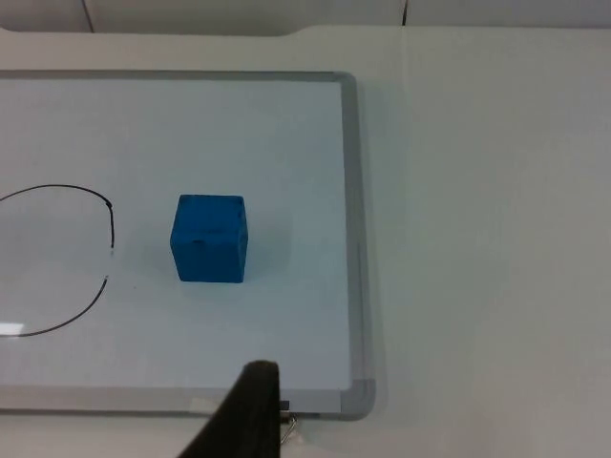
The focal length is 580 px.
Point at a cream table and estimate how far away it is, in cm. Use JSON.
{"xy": [477, 239], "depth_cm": 49.0}
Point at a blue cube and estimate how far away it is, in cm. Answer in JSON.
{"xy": [210, 239], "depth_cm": 42.0}
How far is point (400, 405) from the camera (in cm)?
39.7
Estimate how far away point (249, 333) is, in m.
0.429
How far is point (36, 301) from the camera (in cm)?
45.2
